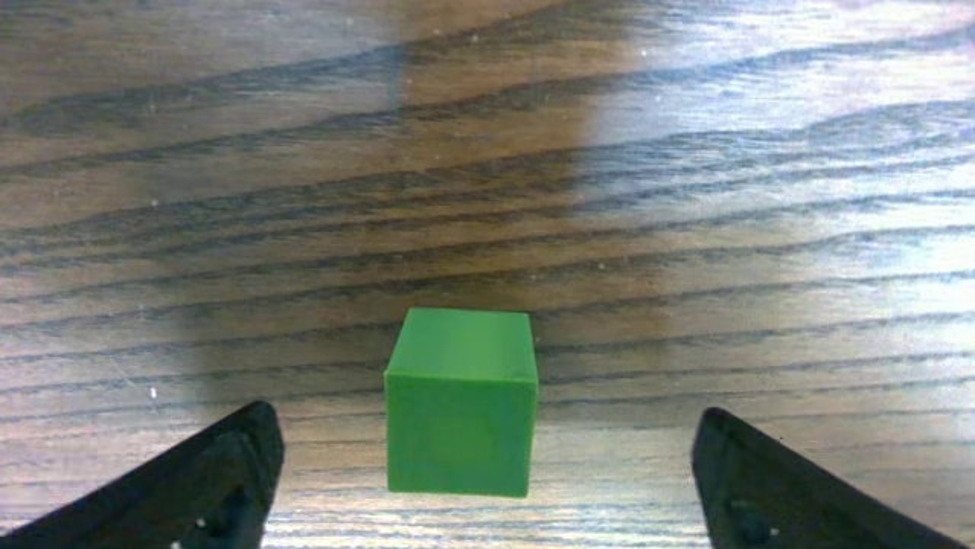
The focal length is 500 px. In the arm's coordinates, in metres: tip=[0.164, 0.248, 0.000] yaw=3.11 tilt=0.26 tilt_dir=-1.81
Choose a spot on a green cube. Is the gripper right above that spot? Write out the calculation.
Green cube: pixel (462, 400)
Spot straight below the gripper: (490, 427)
Error right in the picture ≈ -0.004 m
Error up in the picture ≈ 0.012 m
Picture right, in the arm's axes = (cos(yaw), sin(yaw)) = (cos(3.11), sin(3.11)) = (-1.000, 0.032)
Picture up, in the arm's axes = (-sin(yaw), cos(yaw)) = (-0.032, -1.000)
Move = error right × picture right + error up × picture up = -0.004 × (-1.000, 0.032) + 0.012 × (-0.032, -1.000) = (0.004, -0.012) m
New position = tip + move = (0.164, 0.248) + (0.004, -0.012) = (0.168, 0.236) m
Length of the move = √(0.004² + (-0.012)²) = 0.013 m
Lined up (within 0.02 m)? 0.013 < 0.02, so yes
